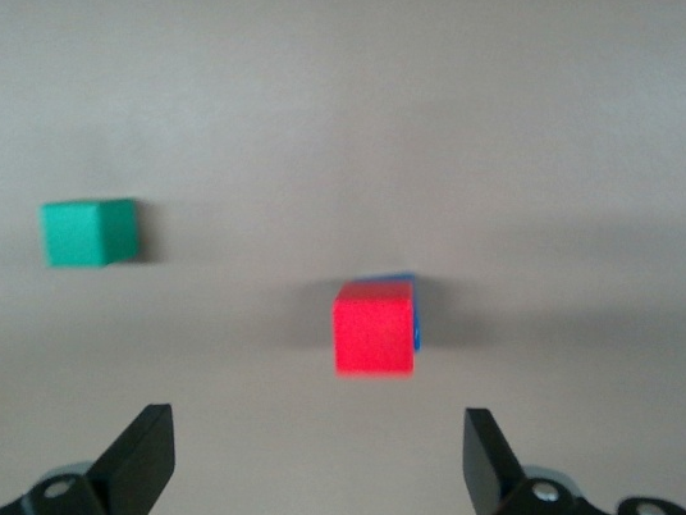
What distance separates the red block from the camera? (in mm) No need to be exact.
That's 320 mm.
